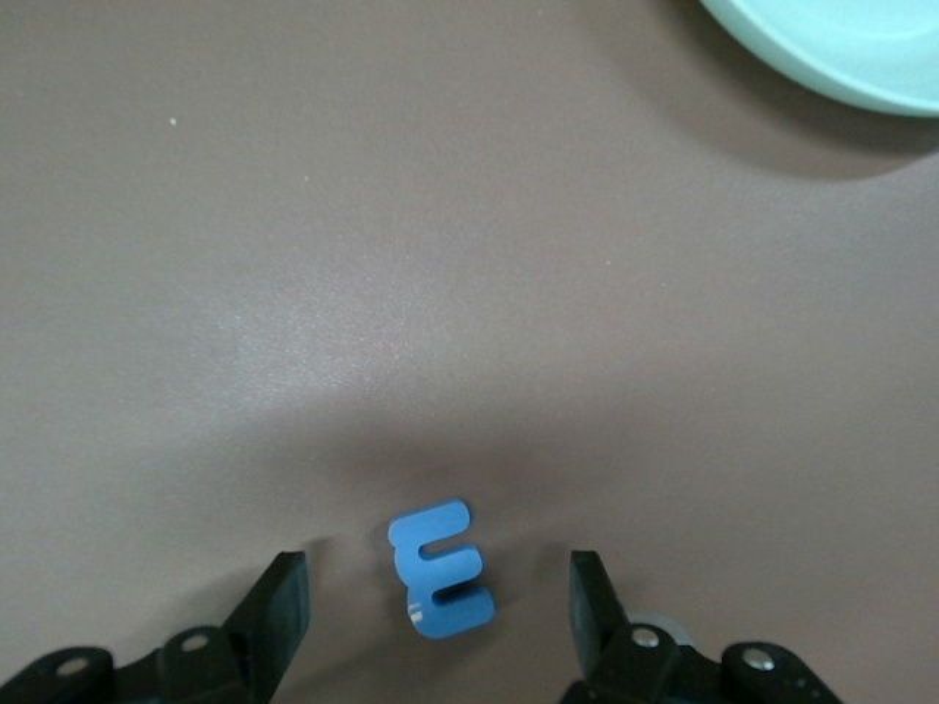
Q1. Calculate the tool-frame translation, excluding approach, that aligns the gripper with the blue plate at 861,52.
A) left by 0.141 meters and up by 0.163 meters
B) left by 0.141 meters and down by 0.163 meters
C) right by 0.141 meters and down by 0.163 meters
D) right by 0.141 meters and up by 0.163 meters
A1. D) right by 0.141 meters and up by 0.163 meters

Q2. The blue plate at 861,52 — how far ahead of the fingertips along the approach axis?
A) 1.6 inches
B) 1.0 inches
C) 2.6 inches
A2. A) 1.6 inches

